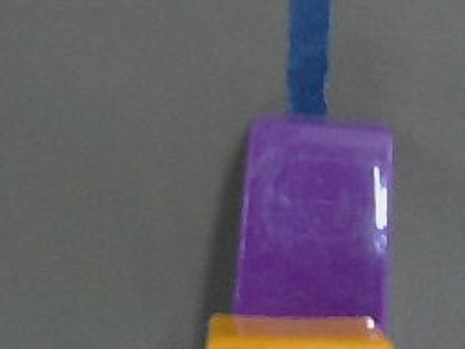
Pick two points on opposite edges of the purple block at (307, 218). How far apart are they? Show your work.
Physical span ~ 3.0 cm
Endpoints: (244, 214), (387, 225)
Span in pixels = sqrt((387 - 244)**2 + (225 - 214)**2) = 143 px
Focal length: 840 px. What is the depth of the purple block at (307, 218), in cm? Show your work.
Distance = focal length * physical span / span in pixels = 840 * 3.0 / 143 = 17.6 cm
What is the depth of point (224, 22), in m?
0.20
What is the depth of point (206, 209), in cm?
20.6
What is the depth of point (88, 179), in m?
0.21
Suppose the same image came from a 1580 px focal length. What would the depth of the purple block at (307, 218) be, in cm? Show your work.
Distance = focal length * physical span / span in pixels = 1580 * 3.0 / 143 = 33.1 cm
